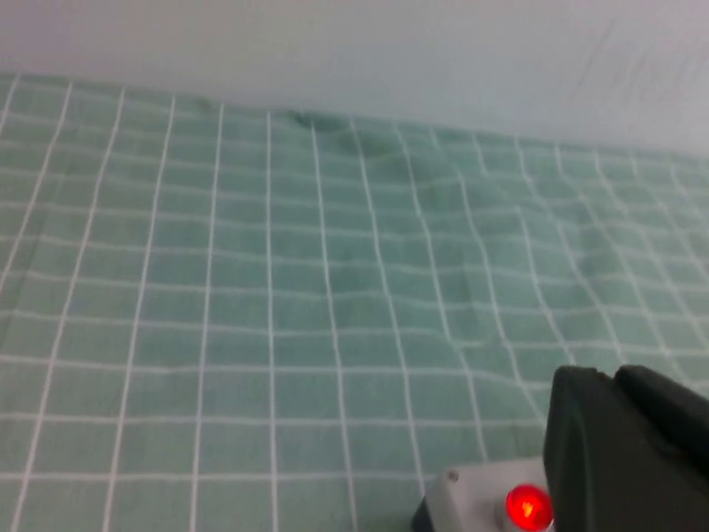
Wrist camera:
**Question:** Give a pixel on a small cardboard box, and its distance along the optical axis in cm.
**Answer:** Can't see any small cardboard box.

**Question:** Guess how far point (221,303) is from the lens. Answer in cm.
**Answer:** ~50.7 cm.

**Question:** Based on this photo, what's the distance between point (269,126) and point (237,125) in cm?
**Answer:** ~3.2 cm.

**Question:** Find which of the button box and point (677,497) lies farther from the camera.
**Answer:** The button box.

